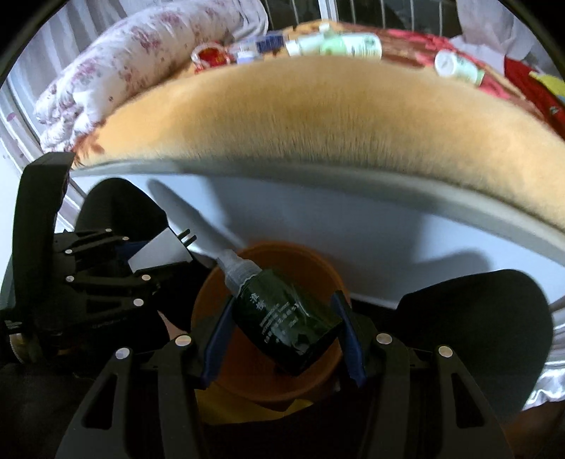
### Quick one: how much further out is the tan plush blanket located at (318, 117) than the dark green bottle located at (286, 318)? (in inches) Format: JSON
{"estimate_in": 1.3}

### Which lies at a shorter distance from the camera: the plug located at (159, 252) or the spot at (377, 373)? Format: JSON
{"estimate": "spot at (377, 373)"}

### Depth reading at the spot at (416, 195)? (in inches) Format: JSON
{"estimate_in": 5.5}

### Find the depth of the spot at (444, 97). (in inches) Format: JSON
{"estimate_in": 3.4}

### From this vantage point, how far off is the spot at (302, 213)? (in inches) Format: JSON
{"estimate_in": 10.2}

### Is distance camera to the spot at (283, 166) smaller than 9 in? Format: JSON
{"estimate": true}

### What's the distance between the plug located at (159, 252) and the dark green bottle located at (286, 318)? (in inches) Format: JSON
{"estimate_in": 5.5}

